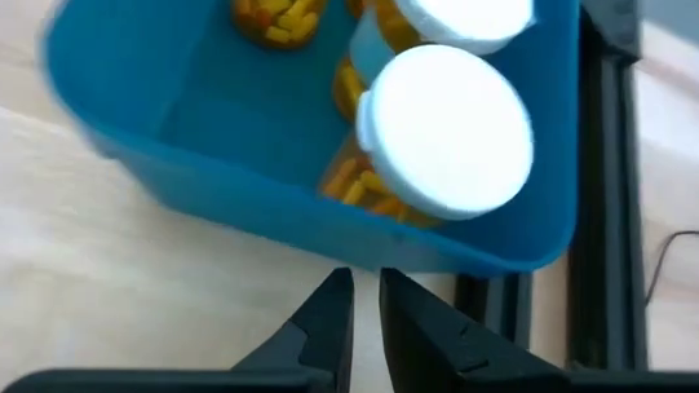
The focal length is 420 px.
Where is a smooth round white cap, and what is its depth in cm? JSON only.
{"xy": [445, 131], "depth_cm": 9.9}
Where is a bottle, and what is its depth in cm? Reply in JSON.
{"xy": [278, 3], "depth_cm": 15.3}
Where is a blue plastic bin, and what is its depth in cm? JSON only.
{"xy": [200, 106], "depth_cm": 15.3}
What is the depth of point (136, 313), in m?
0.128
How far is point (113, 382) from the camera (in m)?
0.035
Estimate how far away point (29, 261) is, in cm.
12.4
